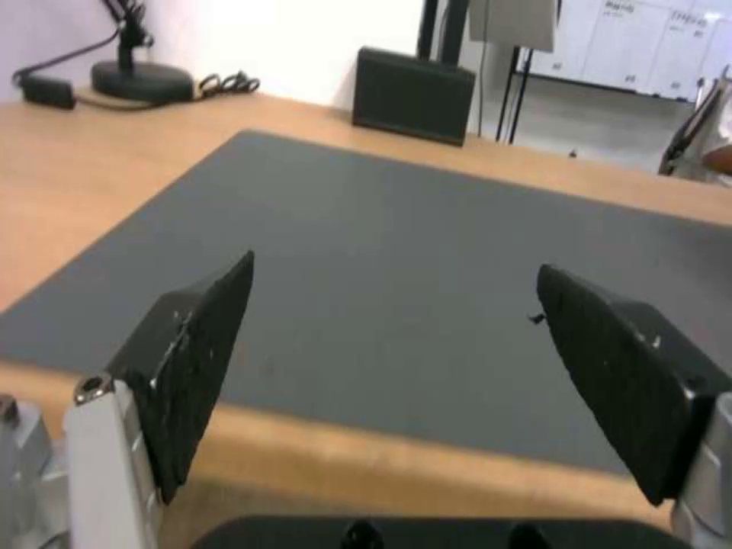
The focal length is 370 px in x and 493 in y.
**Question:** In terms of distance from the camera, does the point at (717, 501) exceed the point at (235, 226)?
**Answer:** no

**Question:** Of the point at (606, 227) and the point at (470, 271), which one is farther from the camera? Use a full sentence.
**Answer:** Between the point at (470, 271) and the point at (606, 227), the one lying at greater depth is the point at (606, 227).

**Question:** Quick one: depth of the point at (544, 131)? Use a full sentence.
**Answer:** By my estimate, the point at (544, 131) is 2832 mm from the camera.

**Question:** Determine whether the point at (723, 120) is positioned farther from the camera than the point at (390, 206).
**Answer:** yes

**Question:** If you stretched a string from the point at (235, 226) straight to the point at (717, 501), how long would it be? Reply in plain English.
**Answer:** Straight-line distance, the point at (235, 226) to the point at (717, 501): 304 mm.

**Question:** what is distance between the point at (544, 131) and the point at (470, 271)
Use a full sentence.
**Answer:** A straight line from the point at (544, 131) to the point at (470, 271) would be 2948 mm long.

